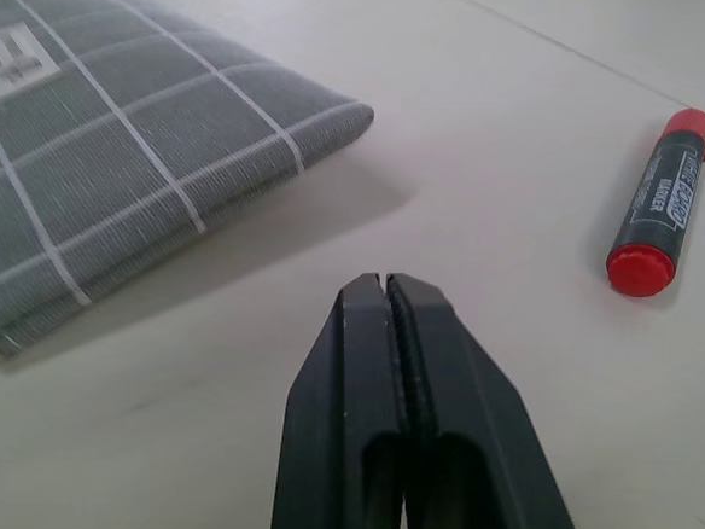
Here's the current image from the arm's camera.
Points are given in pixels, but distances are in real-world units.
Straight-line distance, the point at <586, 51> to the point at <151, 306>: 25.4 centimeters.
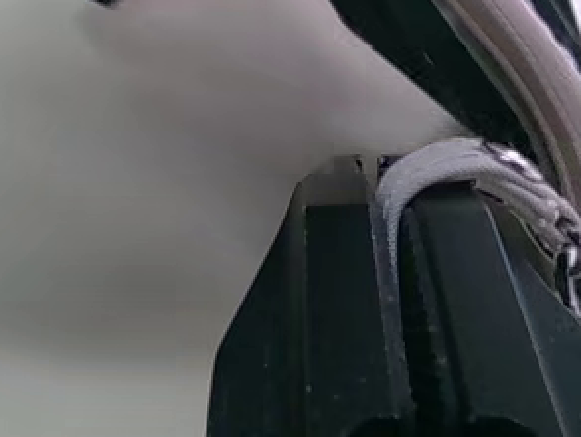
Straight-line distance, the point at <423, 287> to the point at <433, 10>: 5.3 centimeters.
